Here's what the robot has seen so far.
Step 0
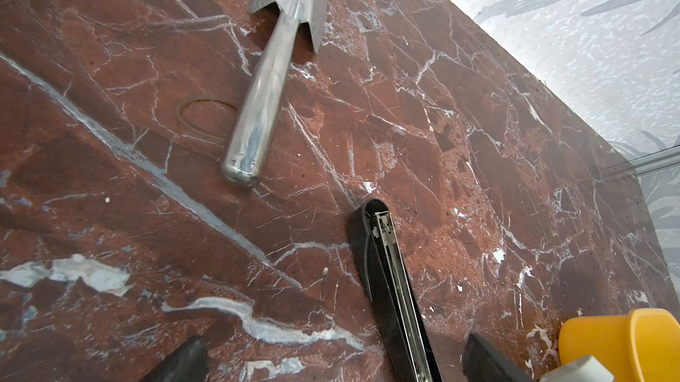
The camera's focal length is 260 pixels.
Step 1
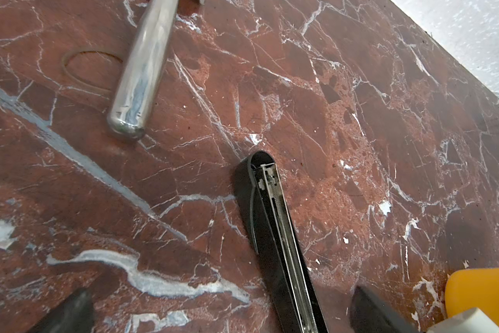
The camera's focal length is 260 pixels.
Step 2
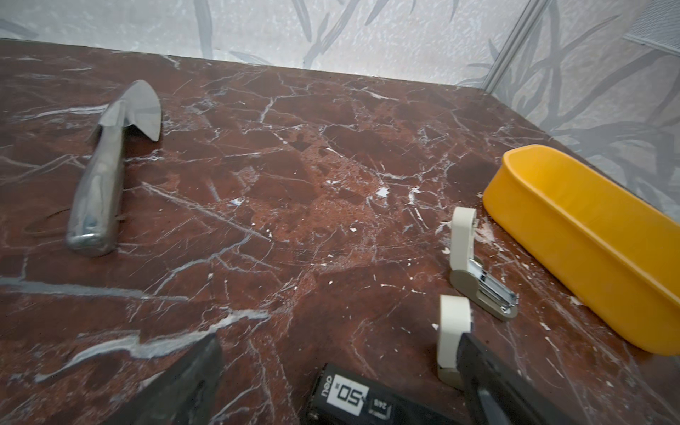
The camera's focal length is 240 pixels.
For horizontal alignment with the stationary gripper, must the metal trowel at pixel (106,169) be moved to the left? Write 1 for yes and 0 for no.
0

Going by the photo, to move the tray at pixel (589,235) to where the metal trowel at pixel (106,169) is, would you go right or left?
left

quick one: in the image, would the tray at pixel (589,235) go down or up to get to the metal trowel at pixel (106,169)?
up

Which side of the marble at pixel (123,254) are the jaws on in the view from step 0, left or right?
right

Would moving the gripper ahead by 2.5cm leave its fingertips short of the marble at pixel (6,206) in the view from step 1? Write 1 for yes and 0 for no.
1

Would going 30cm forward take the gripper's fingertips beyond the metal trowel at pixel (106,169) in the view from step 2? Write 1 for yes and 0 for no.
1

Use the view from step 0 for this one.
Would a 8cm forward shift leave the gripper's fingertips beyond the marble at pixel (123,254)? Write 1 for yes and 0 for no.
1

